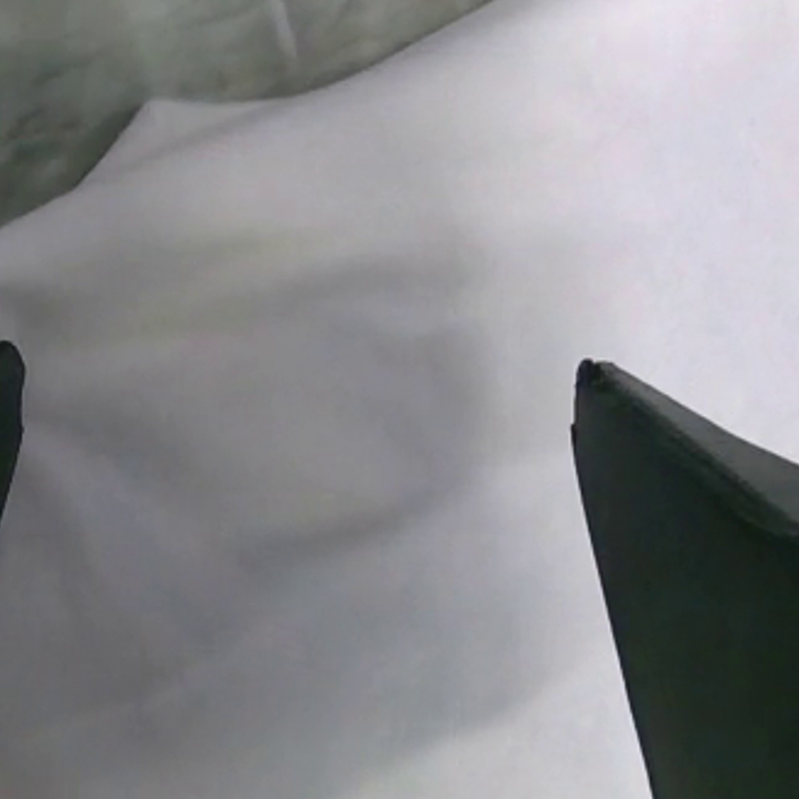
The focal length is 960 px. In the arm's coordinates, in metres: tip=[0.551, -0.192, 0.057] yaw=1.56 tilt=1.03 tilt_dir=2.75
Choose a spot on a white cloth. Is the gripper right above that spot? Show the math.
White cloth: pixel (295, 599)
Spot straight below the gripper: (243, 369)
Offset right in the image: about 0.010 m
Offset up in the image: about -0.041 m
Image right, in the arm's axes = (cos(yaw), sin(yaw)) = (cos(1.56), sin(1.56)) = (0.011, 1.000)
Image up, in the arm's axes = (-sin(yaw), cos(yaw)) = (-1.000, 0.011)
Move = offset right * image right + offset up * image up = 0.010 * (0.011, 1.000) + (-0.041) * (-1.000, 0.011) = (0.041, 0.010) m
Target = tip + move = (0.551, -0.192) + (0.041, 0.010) = (0.592, -0.182) m
Length of the move = sqrt(0.041^2 + 0.010^2) = 0.042 m
Lined up (within 0.02 m)? 0.042 >= 0.02, so no
